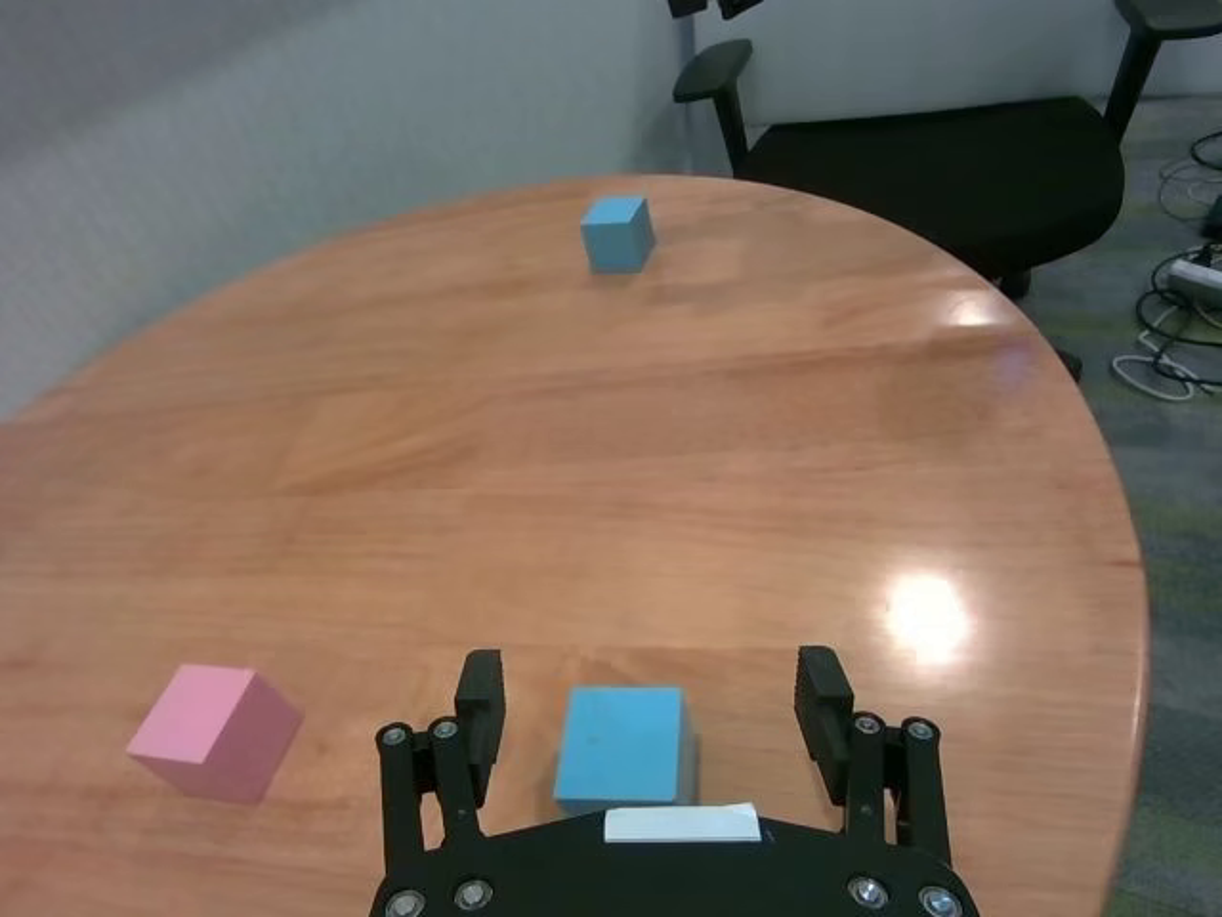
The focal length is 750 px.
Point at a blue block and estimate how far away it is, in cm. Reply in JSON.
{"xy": [617, 230], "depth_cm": 40.2}
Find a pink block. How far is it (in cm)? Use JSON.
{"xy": [214, 736], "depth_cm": 21.7}
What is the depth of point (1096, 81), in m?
1.133
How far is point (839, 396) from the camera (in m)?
0.305
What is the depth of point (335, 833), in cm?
21.9
